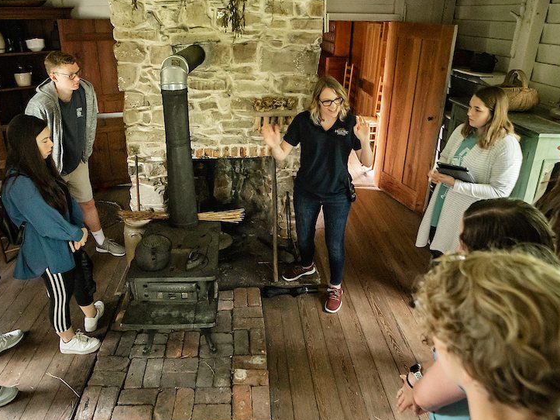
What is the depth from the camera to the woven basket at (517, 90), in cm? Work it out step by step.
Opposite edges: (511, 69), (527, 111)
Actual size parallel to the image plane: about 32.7 cm
Apparent size = sqrt((527 - 511)^2 + (111 - 69)^2) = 45 px
Focal length: about 420 px
Distance = focal length * actual size / apparent size = 420 * 32.7 / 45 = 305.2 cm
